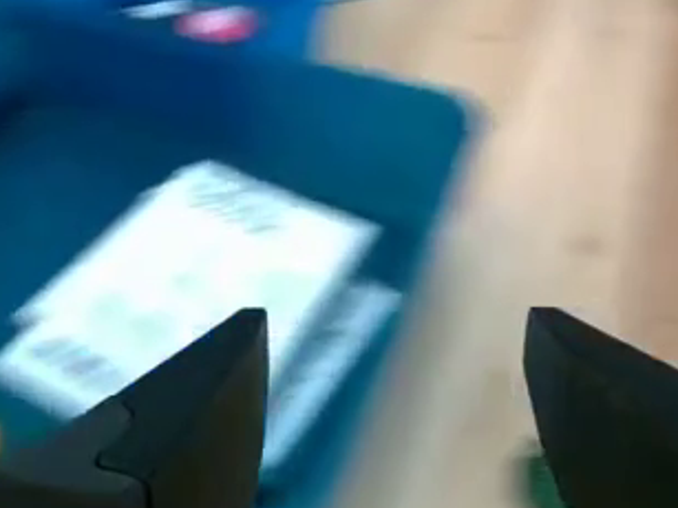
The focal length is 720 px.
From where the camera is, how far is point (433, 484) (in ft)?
0.815

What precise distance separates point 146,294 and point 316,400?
0.071 metres

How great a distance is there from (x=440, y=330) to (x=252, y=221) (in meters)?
0.087

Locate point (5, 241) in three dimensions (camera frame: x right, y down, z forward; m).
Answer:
(-0.149, -0.006, 0.318)

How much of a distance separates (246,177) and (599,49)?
0.231 meters

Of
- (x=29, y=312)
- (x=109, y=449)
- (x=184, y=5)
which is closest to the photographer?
(x=109, y=449)

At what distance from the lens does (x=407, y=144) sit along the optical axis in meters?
0.301

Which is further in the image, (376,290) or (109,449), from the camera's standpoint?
(376,290)

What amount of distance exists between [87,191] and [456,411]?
0.199 m

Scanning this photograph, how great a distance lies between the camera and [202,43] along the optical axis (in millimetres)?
313

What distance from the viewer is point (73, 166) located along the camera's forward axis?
13.75 inches

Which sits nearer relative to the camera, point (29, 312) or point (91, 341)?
point (91, 341)

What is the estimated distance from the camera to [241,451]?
8.7 cm

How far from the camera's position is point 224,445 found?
0.259ft

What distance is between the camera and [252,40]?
1.352ft

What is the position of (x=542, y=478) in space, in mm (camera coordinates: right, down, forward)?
(67, 73, 239)

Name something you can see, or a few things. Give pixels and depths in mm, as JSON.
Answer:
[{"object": "teal bin", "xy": [27, 188], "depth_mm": 339}]

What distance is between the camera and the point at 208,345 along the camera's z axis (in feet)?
0.297
